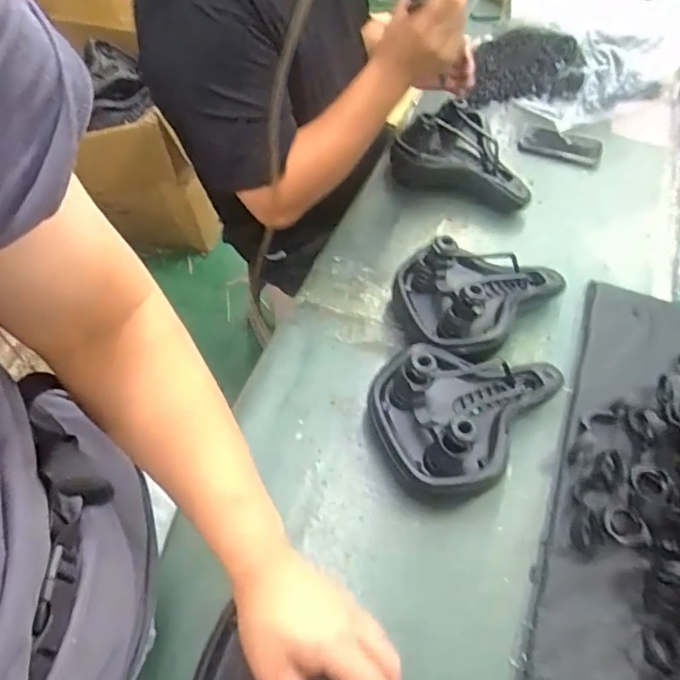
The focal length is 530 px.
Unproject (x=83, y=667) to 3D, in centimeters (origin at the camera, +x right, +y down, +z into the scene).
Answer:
(-14.8, 18.9, 30.5)

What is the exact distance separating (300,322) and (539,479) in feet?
1.249

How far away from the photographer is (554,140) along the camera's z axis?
1034 millimetres

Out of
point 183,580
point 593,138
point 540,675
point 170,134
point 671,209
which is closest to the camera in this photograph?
point 540,675

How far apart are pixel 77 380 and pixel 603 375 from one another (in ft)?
2.077

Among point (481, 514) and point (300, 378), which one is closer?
point (481, 514)

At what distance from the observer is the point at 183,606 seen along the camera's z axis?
57.8cm

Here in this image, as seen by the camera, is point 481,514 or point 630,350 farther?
point 630,350

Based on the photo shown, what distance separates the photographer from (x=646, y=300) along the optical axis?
770mm

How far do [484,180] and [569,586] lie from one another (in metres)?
0.640

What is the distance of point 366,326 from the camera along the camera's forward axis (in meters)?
0.761

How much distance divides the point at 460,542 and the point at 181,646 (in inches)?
12.77

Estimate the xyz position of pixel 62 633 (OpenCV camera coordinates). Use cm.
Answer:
(-14.9, 15.7, 28.3)

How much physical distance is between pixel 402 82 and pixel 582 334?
44.8 centimetres

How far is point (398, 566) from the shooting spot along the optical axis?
595mm

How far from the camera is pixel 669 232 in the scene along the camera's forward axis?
880 millimetres

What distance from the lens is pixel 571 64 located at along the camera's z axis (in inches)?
43.31

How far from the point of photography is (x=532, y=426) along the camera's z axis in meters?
0.674

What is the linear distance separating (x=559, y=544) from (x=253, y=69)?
70.6 centimetres

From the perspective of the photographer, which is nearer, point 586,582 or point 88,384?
point 88,384

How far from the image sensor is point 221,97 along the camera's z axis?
2.360ft

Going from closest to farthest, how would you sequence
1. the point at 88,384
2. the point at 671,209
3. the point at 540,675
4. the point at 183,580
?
the point at 88,384
the point at 540,675
the point at 183,580
the point at 671,209

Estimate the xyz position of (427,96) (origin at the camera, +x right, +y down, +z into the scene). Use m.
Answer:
(0.177, -0.493, 1.065)
